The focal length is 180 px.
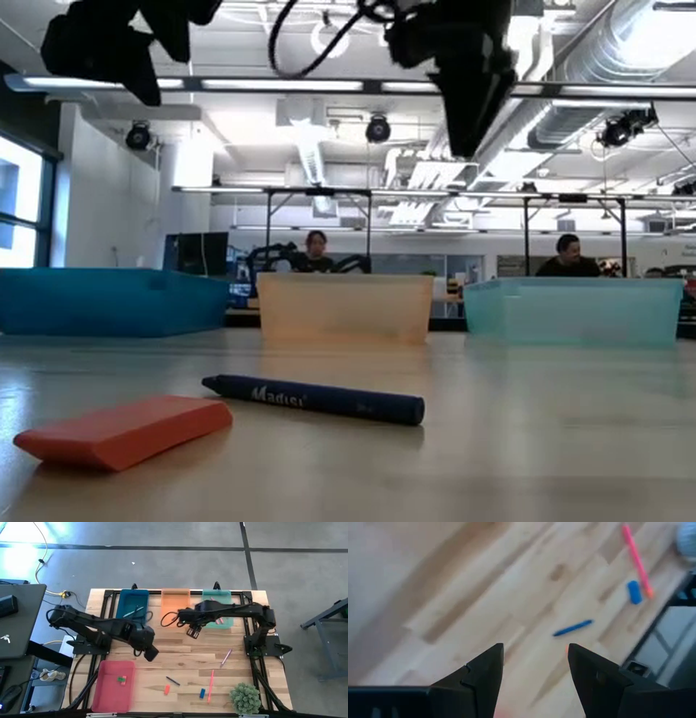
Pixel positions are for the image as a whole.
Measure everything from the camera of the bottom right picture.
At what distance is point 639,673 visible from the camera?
1.151 ft

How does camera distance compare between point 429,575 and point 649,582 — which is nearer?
point 429,575

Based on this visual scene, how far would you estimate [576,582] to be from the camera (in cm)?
32.8

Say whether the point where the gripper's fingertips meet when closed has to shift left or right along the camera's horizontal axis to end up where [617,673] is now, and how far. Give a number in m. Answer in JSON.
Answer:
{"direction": "right", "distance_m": 0.027}

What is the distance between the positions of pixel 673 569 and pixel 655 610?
4.55 inches

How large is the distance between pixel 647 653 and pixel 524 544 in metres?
0.378

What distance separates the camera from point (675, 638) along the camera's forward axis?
1.493 ft

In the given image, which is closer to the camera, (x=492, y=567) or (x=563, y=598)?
(x=492, y=567)

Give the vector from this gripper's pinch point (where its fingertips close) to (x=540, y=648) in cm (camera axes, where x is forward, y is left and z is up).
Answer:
(20.2, -2.0, -2.9)

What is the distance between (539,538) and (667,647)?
0.428 metres

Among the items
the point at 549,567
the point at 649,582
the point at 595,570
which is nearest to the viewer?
the point at 549,567

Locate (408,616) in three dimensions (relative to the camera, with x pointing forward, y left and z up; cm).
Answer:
(23.5, 15.5, 0.7)

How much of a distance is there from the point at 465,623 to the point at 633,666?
1.140 feet

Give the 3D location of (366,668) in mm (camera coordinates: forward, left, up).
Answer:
(223, 201, -60)

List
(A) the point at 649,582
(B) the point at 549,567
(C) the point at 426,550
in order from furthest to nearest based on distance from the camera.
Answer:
(A) the point at 649,582 > (B) the point at 549,567 > (C) the point at 426,550

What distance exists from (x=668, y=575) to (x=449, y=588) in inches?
19.40

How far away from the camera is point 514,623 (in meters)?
0.290

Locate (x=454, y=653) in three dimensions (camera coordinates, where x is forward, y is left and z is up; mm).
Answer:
(260, 101, -47)

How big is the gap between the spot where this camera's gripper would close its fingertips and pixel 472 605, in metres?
0.182

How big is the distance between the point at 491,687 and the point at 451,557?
0.743ft

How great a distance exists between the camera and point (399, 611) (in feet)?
0.758

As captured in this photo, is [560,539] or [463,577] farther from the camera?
[560,539]

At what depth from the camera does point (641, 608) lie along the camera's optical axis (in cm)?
39.7

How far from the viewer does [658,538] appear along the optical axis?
39.9 cm

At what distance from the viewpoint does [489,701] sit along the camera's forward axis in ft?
0.248

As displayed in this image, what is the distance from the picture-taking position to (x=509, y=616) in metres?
0.286

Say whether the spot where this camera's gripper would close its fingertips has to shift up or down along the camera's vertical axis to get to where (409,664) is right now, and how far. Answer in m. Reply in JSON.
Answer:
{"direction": "down", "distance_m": 0.040}
